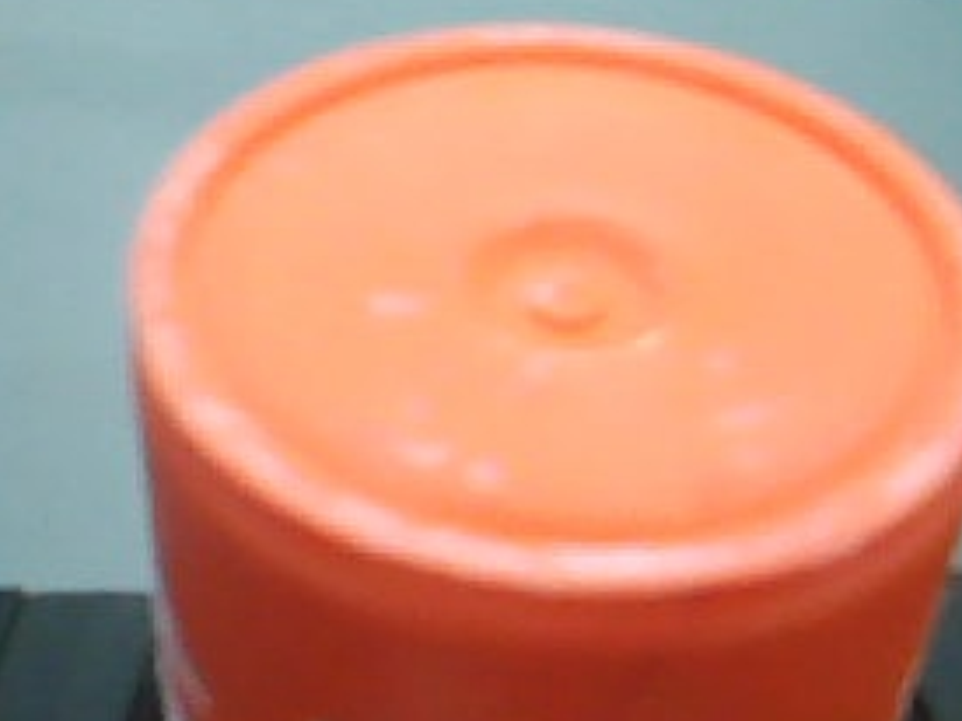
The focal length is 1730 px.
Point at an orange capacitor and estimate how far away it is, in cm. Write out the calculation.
Location: (571, 355)
Edges: (162, 575), (942, 575)
Span in pixels = 942 − 162 = 780 px
True span ≈ 3.8 cm
Depth = focal length × true span / span in pixels = 1730 × 3.8 / 780 = 8.4 cm
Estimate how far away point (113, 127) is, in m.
2.107
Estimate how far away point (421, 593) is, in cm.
7.6
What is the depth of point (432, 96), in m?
0.098
